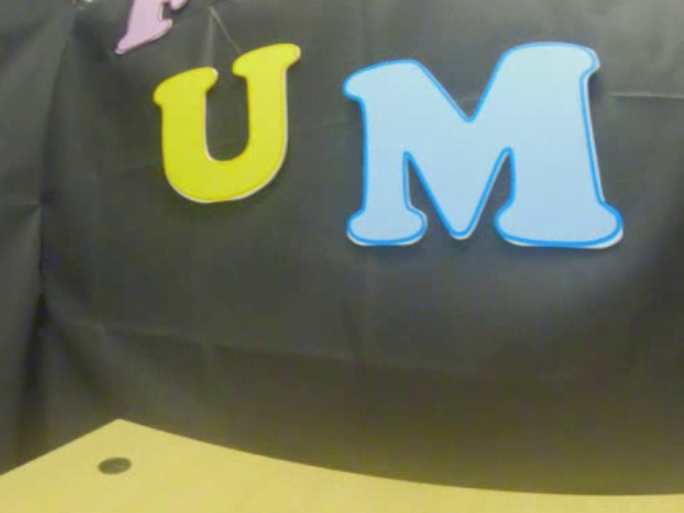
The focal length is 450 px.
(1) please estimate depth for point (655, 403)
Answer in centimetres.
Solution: 39.4 centimetres from the camera.
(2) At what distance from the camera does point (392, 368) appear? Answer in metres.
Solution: Roughly 0.550 metres from the viewpoint.
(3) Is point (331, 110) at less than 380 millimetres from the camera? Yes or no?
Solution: no
